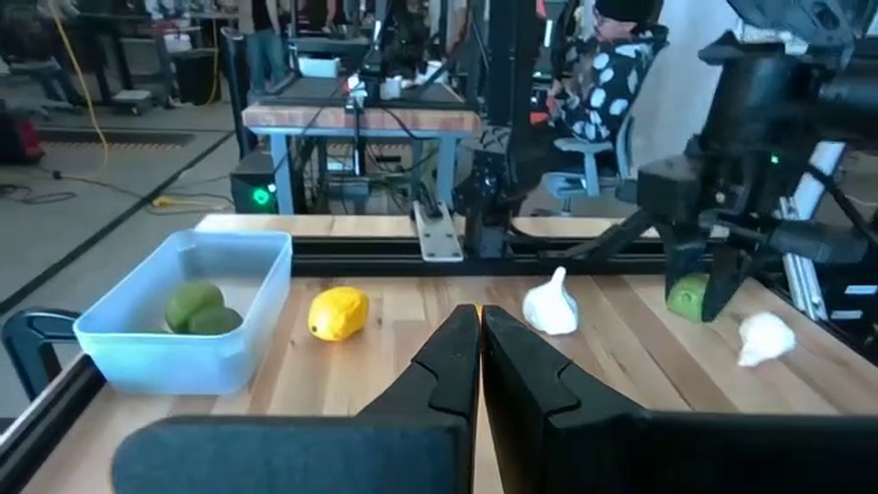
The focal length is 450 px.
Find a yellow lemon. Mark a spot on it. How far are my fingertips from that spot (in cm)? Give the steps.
Where the fingertips would meet: pixel (483, 328), depth ~ 11.0 cm
Yellow lemon: pixel (339, 306), depth ~ 41.9 cm
Ahead = object depth - fingertip depth = 41.9 - 11.0 = 30.9 cm
Right of the fingertips ~ -10.7 cm
Down from the fingertips ~ 3.3 cm
Straight-line distance = sqrt(ahead**2 + right**2 + down**2) = sqrt(30.9**2 + (-10.7)**2 + 3.3**2) = 32.9 cm
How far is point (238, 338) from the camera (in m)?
0.343
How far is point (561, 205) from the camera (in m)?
2.196
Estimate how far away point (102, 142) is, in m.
3.836
